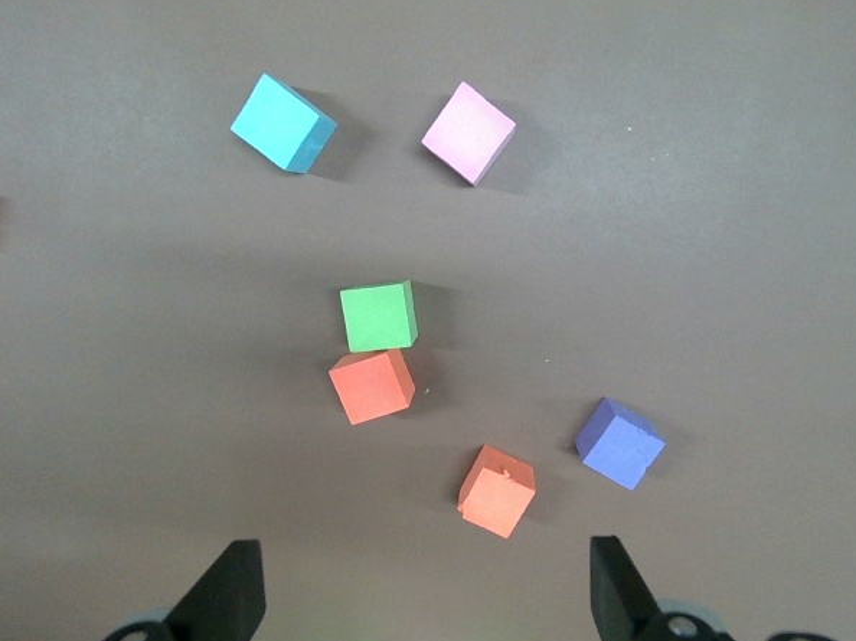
Compared with the jaws, is the green block near (379, 314) on the left or the right?
Answer:
left
For the fingertips to meet the light blue block near (277, 120), what sideways, vertical and forward/back shift is required? Use inches.
Answer:
5.9in to the left, 8.5in up, 13.9in forward
How distant is the orange block near (372, 382) from the gripper fingertips? Use inches.
Answer:
15.1in
What's the sideways correction so the jaws line up with the pink block near (469, 131)? Use inches.
Answer:
0.7in to the right
How far forward is the green block near (379, 314), measured from the fingertips along where the gripper points? Use inches.
Answer:
14.5in
Give the along-axis distance from the fingertip plane to the pink block near (469, 131). Use inches.
Answer:
13.4in
